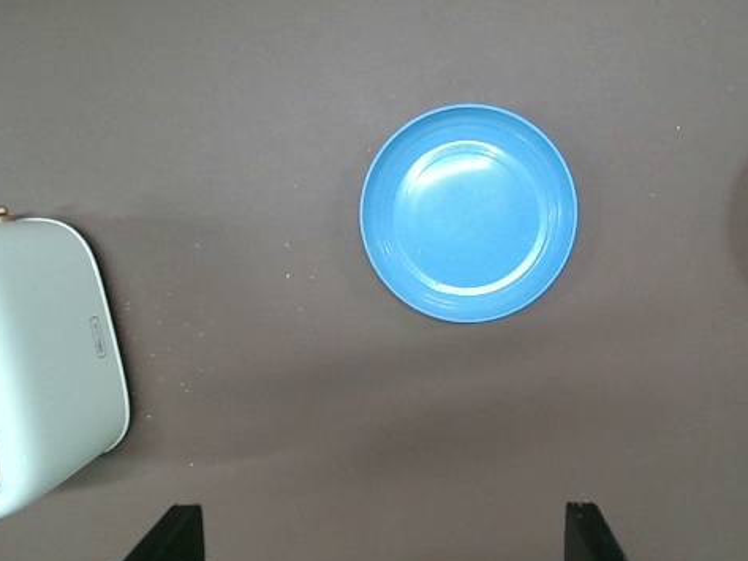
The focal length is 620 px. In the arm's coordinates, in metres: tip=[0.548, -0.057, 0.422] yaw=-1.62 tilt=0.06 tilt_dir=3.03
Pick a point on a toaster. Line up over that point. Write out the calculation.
Toaster: pixel (15, 285)
Where the gripper would land: (416, 284)
Gap right in the picture ≈ -0.298 m
Gap up in the picture ≈ 0.022 m
Picture right, in the arm's axes = (cos(yaw), sin(yaw)) = (cos(-1.62), sin(-1.62)) = (-0.049, -0.999)
Picture up, in the arm's axes = (-sin(yaw), cos(yaw)) = (0.999, -0.049)
Move = gap right · picture right + gap up · picture up = -0.298 · (-0.049, -0.999) + 0.022 · (0.999, -0.049) = (0.037, 0.297) m
Target = tip + move = (0.548, -0.057) + (0.037, 0.297) = (0.585, 0.240) m
Distance to move = √(0.037² + 0.297²) = 0.299 m
Lined up to begin with (within 0.02 m)? 0.299 ≥ 0.02, so no
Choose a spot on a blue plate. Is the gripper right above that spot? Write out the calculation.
Blue plate: pixel (468, 198)
Where the gripper would land: (416, 284)
Gap right in the picture ≈ 0.050 m
Gap up in the picture ≈ 0.080 m
Picture right, in the arm's axes = (cos(yaw), sin(yaw)) = (cos(-1.62), sin(-1.62)) = (-0.049, -0.999)
Picture up, in the arm's axes = (-sin(yaw), cos(yaw)) = (0.999, -0.049)
Move = gap right · picture right + gap up · picture up = 0.050 · (-0.049, -0.999) + 0.080 · (0.999, -0.049) = (0.077, -0.054) m
Target = tip + move = (0.548, -0.057) + (0.077, -0.054) = (0.625, -0.111) m
Distance to move = √(0.077² + (-0.054)²) = 0.094 m
Lined up (within 0.02 m)? 0.094 ≥ 0.02, so no
